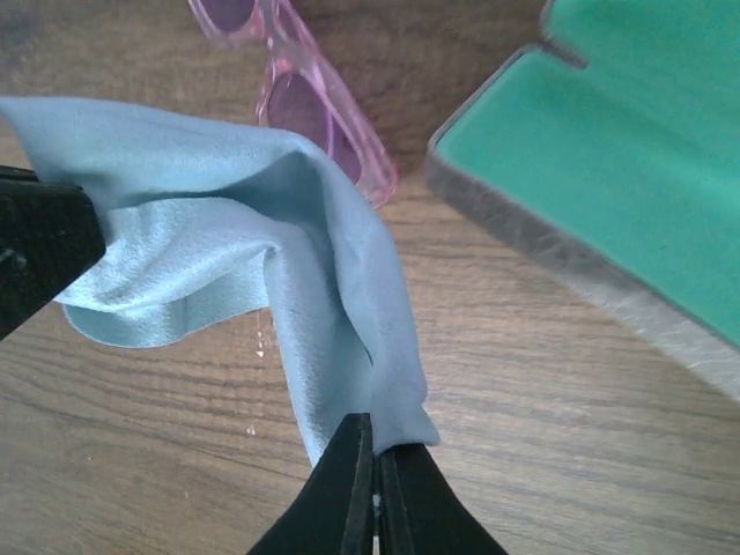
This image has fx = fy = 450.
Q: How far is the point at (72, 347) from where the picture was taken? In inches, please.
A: 11.4
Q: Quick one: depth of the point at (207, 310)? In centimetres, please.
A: 10.7
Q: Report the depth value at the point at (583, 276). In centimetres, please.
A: 12.2
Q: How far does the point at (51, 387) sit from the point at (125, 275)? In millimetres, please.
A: 281
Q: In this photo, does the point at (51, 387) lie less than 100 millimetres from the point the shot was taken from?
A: Nope
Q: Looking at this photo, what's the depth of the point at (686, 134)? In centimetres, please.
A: 14.1
